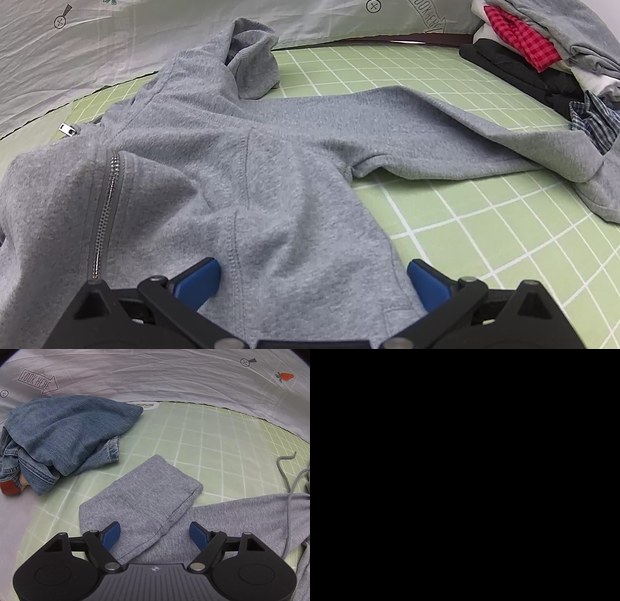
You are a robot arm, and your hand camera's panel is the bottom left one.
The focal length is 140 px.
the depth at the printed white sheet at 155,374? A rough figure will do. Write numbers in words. Thirty-one centimetres.
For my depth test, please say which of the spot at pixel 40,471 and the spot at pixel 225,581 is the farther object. The spot at pixel 40,471.
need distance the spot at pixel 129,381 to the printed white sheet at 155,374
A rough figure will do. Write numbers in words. Eight centimetres.
